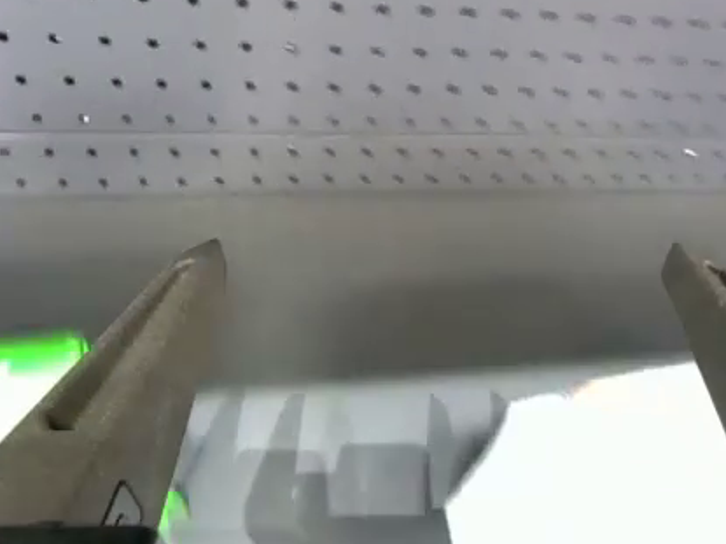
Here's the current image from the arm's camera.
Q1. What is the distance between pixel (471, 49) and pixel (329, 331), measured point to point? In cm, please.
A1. Approximately 20.6 cm.

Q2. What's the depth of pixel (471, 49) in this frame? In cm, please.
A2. Approximately 37.8 cm.

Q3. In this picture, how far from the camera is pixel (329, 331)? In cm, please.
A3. Approximately 34.7 cm.

